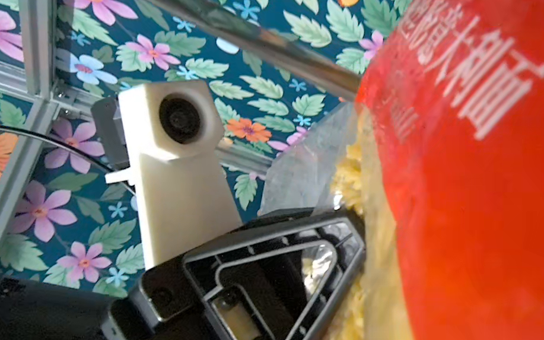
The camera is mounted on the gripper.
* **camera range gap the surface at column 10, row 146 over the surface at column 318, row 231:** 71 cm
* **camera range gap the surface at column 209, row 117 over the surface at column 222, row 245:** 5 cm
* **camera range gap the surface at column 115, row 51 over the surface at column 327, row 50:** 13 cm
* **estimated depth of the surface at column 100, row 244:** 87 cm
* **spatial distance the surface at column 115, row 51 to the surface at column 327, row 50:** 34 cm
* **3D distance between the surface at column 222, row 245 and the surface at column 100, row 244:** 75 cm
